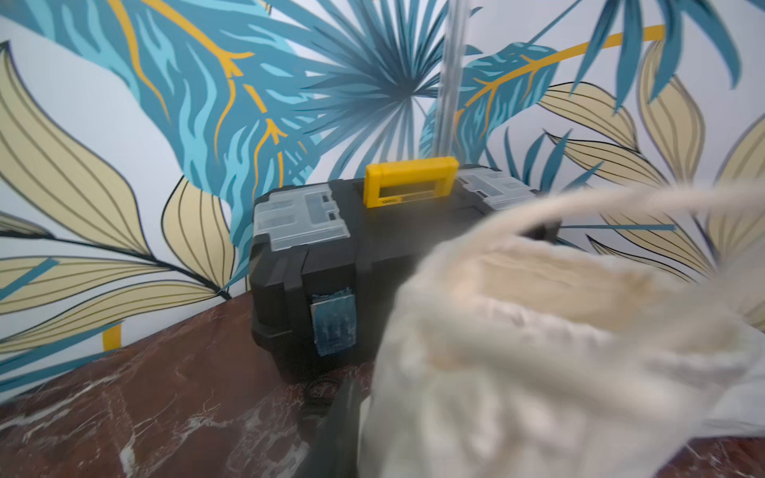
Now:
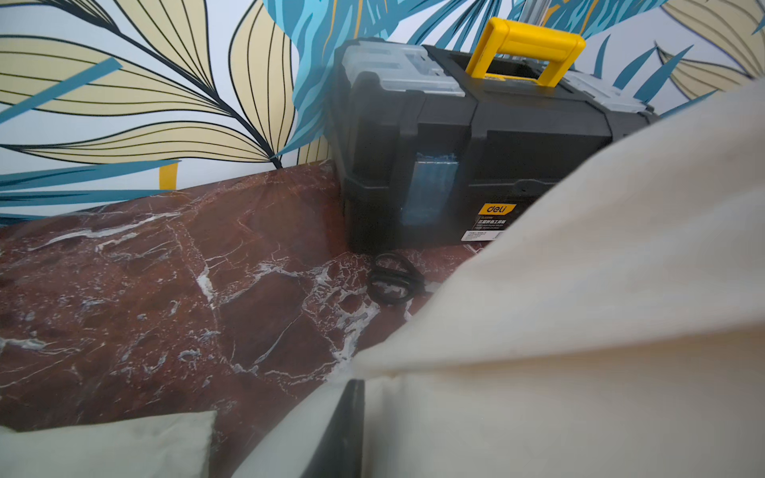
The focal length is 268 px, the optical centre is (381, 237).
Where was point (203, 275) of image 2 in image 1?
[128, 447]
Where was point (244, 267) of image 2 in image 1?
[172, 427]
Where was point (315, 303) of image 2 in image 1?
[240, 458]
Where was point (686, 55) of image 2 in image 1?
[570, 136]
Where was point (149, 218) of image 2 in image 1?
[85, 388]
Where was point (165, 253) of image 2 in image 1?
[93, 428]
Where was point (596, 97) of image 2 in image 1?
[487, 197]
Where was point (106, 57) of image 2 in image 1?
[44, 260]
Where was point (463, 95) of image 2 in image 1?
[348, 236]
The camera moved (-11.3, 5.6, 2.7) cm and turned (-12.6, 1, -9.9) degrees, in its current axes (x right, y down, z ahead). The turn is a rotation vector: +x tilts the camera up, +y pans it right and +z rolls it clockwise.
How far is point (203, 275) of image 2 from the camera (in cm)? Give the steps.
Same point in image 1: (128, 447)
Lens distortion: small, but non-square pixels can throw off triangulation
Estimated depth ~ 29.2 cm
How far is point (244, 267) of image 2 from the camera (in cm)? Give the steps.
Same point in image 1: (172, 427)
Lens distortion: small, but non-square pixels can throw off triangulation
Estimated depth ~ 30.7 cm
